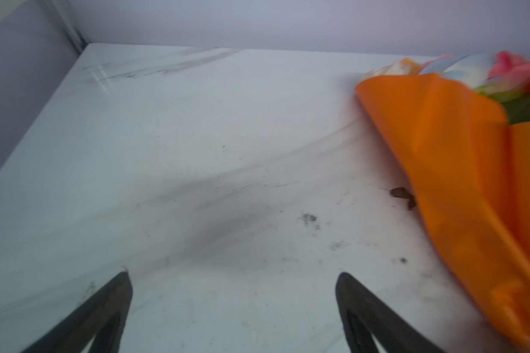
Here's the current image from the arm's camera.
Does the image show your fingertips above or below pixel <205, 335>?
above

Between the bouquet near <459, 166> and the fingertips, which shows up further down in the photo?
the fingertips

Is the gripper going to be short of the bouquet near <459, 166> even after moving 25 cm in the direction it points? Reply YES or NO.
NO

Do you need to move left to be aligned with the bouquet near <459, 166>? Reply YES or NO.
NO

